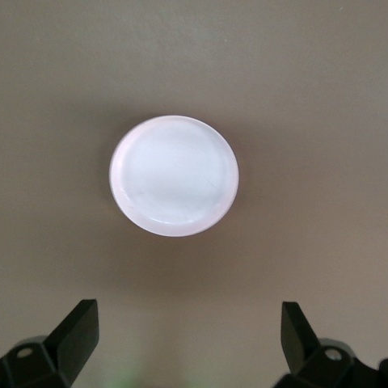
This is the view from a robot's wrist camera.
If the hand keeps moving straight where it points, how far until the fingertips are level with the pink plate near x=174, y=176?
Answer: 31.2 centimeters.
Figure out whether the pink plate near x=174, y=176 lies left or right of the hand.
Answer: Left.
